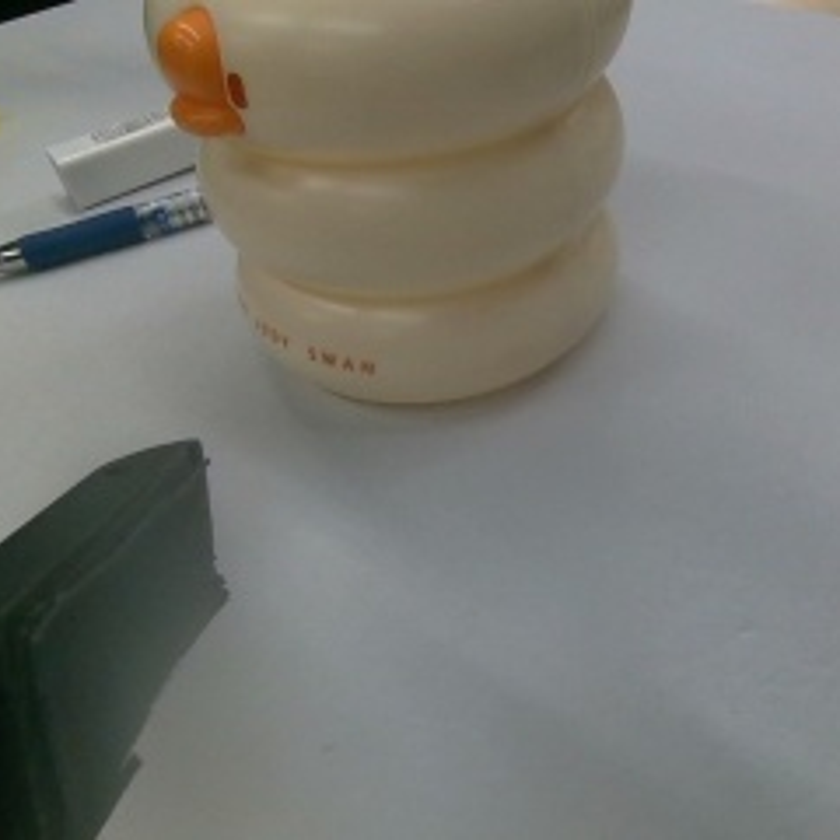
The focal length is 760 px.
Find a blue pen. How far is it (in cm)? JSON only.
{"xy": [127, 225], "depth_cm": 25.5}
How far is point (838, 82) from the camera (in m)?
0.314
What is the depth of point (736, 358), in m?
0.197
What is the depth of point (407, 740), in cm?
13.3
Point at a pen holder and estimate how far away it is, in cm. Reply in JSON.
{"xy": [407, 120], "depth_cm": 13.5}
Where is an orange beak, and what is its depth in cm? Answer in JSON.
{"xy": [211, 99], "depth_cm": 13.6}
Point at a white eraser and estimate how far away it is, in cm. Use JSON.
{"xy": [134, 152], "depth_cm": 27.9}
